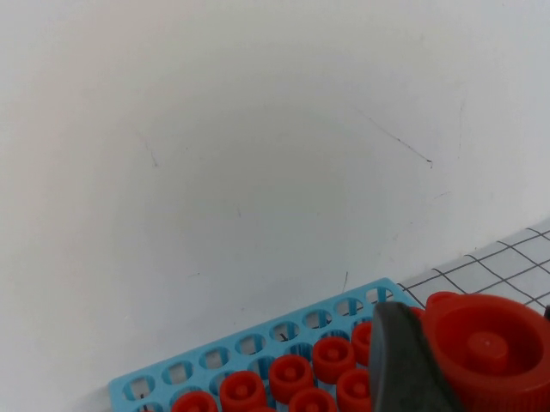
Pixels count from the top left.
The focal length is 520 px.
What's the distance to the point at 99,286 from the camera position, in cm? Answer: Around 43.3 centimetres.
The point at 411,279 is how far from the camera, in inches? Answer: That's 23.9 inches.
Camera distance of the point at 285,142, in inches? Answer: The camera is 18.1 inches from the point at 285,142.
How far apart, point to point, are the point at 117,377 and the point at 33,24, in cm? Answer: Roughly 30.3 centimetres.
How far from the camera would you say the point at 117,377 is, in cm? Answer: Approximately 47.4 centimetres.
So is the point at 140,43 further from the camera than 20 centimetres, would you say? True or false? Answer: True
